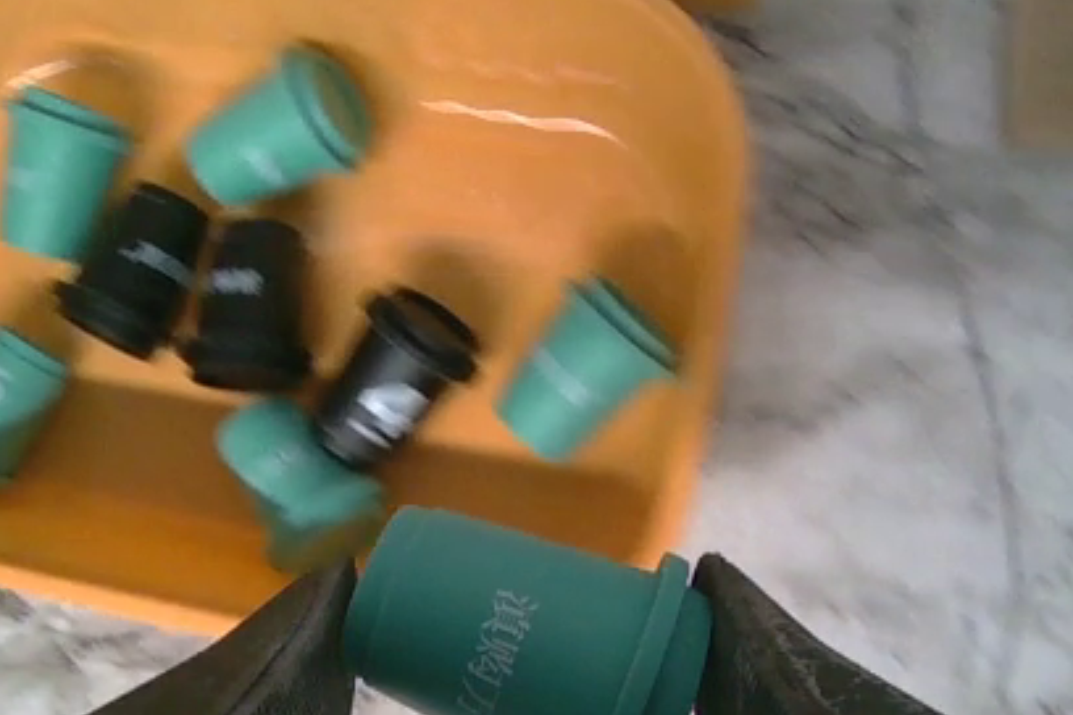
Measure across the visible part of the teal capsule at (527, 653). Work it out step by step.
Real size ≈ 4.5 cm
Endpoints: (353, 596), (690, 708)
Apparent size = sqrt((690 - 353)^2 + (708 - 596)^2) = 355 px
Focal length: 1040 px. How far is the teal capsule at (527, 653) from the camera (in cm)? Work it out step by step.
Distance from the camera = focal length * real size / apparent size = 1040 * 4.5 / 355 = 13.2 cm
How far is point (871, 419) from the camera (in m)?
0.28
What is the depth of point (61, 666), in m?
0.31
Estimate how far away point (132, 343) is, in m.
0.28
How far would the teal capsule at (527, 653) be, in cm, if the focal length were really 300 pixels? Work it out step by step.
Distance from the camera = focal length * real size / apparent size = 300 * 4.5 / 355 = 3.8 cm
